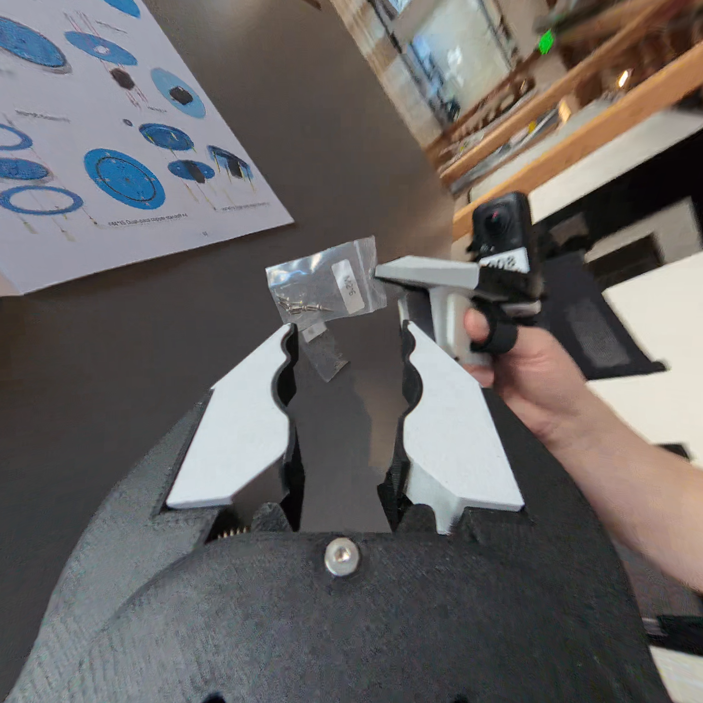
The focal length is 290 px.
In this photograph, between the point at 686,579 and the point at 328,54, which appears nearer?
the point at 686,579

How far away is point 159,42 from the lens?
0.799 ft

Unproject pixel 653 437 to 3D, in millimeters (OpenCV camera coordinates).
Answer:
(1989, 565, 1941)

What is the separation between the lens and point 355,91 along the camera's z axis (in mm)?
624

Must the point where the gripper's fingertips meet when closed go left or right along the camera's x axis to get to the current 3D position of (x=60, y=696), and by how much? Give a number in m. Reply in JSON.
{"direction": "left", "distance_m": 0.036}

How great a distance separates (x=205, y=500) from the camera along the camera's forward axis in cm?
6.3

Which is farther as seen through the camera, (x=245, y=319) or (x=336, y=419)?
(x=336, y=419)

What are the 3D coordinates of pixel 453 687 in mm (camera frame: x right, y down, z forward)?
(13, 43, 38)

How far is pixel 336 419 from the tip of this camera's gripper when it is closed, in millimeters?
103

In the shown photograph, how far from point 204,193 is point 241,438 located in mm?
214

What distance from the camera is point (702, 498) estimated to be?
225mm

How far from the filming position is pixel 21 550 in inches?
3.96

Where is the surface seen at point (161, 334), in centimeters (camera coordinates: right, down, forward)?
(-10.3, -0.9, 16.0)

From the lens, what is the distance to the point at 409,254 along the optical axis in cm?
49.1

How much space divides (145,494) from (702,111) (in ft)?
21.19

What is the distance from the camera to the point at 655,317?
7.825 feet

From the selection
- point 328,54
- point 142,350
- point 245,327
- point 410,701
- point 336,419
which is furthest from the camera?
point 328,54

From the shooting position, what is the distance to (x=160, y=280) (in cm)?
17.0

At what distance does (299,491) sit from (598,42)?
25.317 ft

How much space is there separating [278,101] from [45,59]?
0.809 feet

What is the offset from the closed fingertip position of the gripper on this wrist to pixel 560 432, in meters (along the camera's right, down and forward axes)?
(0.159, 0.075, 0.070)

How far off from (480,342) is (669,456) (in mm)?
204

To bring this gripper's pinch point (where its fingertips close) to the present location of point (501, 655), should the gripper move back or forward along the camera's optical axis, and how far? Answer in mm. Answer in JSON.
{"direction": "back", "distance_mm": 113}

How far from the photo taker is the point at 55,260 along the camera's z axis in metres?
0.14

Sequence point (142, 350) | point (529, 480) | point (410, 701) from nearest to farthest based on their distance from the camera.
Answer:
point (410, 701)
point (529, 480)
point (142, 350)

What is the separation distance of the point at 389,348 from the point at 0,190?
28.8 cm
